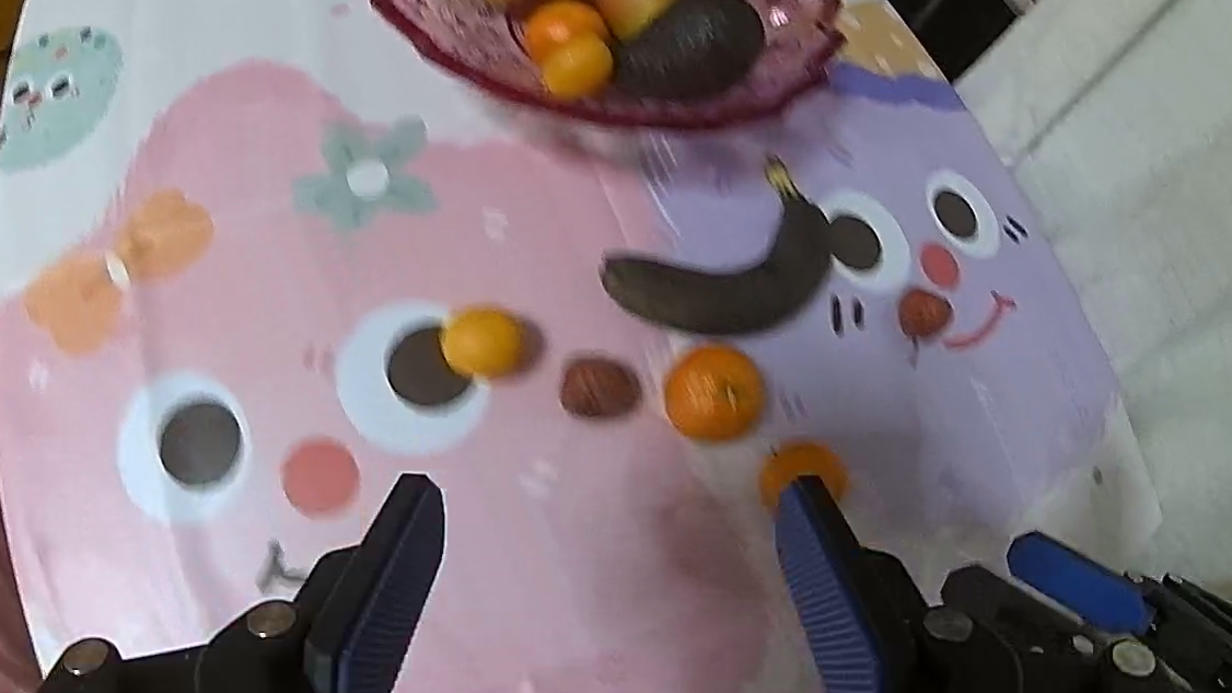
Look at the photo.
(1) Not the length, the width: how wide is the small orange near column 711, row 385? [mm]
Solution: 43 mm wide.
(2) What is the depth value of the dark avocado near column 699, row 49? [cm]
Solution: The dark avocado near column 699, row 49 sits about 31.2 cm away.
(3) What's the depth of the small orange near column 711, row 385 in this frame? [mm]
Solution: Approximately 279 mm.
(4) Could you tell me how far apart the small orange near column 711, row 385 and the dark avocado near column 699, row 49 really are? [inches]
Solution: Best guess: 6.5 in.
